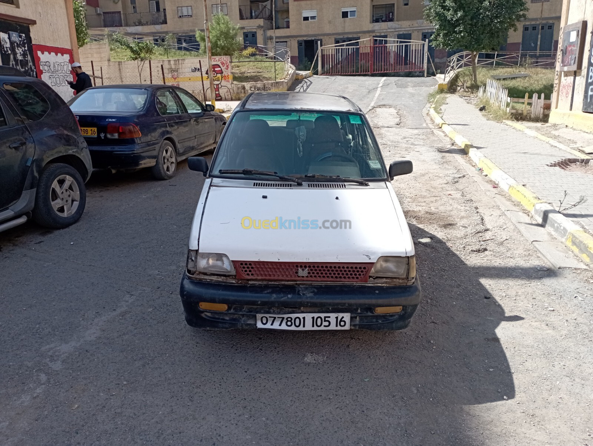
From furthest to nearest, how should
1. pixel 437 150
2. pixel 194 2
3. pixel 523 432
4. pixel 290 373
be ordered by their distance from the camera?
pixel 194 2, pixel 437 150, pixel 290 373, pixel 523 432

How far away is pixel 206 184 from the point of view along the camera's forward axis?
3.90 meters

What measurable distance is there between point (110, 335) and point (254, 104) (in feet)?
8.20

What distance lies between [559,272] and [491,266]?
64cm

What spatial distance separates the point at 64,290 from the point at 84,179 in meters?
2.53

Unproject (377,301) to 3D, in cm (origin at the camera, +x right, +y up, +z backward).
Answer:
(53, -51, -311)

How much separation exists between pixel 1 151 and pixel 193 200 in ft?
8.65

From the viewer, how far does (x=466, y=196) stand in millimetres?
7387

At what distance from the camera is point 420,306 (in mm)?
4074

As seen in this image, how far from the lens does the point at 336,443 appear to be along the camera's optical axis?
8.49ft

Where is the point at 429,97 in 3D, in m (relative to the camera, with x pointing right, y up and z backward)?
(6.10, 5.73, -21.84)

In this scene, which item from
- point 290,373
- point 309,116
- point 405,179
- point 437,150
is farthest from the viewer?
point 437,150

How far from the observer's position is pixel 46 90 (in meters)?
5.88

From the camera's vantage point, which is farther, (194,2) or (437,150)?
(194,2)

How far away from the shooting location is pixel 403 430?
270cm

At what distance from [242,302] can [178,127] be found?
6.10 meters

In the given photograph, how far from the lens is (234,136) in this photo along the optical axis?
433 cm

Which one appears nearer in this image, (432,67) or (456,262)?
(456,262)

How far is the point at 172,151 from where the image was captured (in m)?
8.45

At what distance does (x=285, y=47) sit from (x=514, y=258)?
40.5 metres

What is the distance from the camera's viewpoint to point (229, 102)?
22.6 metres

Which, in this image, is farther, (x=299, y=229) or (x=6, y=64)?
(x=6, y=64)

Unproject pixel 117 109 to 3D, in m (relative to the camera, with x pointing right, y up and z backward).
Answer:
(-2.93, 1.85, -7.79)
